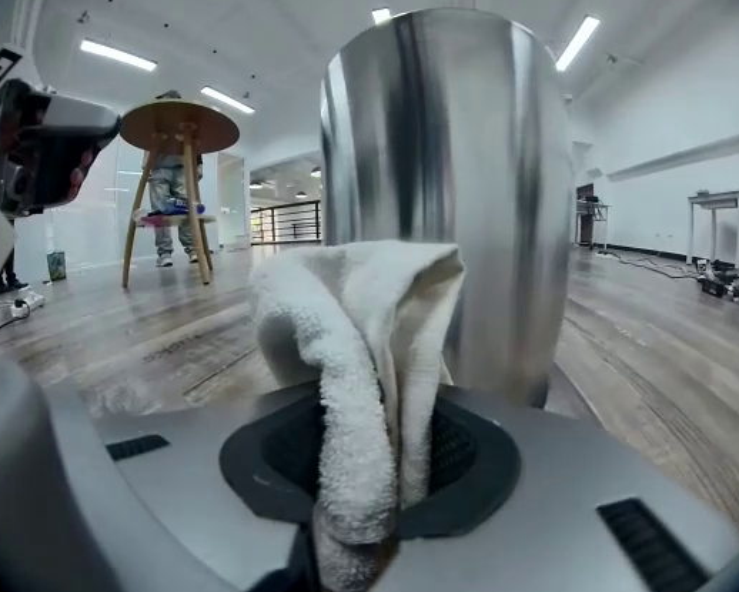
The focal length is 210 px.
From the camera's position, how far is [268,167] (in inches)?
189.04

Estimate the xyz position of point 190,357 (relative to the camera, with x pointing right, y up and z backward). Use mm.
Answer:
(-247, -90, -246)

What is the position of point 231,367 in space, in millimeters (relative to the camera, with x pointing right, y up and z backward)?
(-170, -91, -238)

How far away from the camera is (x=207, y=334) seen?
0.317 metres

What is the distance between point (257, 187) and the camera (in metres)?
5.152

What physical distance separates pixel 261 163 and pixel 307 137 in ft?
4.851

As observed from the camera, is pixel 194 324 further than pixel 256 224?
No

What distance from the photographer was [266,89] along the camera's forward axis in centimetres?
320.7

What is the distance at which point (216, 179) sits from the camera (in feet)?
12.762

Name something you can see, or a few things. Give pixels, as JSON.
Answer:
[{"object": "trash bin", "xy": [450, 176]}, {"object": "cloth", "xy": [358, 334]}, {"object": "round wooden splay-legged table", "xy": [179, 127]}]

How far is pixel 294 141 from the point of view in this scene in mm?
4179

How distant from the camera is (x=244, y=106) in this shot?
9.376 feet

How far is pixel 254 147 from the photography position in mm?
4458

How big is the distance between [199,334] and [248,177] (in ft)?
19.759

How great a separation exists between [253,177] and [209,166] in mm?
1520

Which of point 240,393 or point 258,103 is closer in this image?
point 240,393

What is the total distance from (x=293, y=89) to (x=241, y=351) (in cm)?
577.9

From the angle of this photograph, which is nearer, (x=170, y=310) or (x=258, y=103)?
(x=170, y=310)
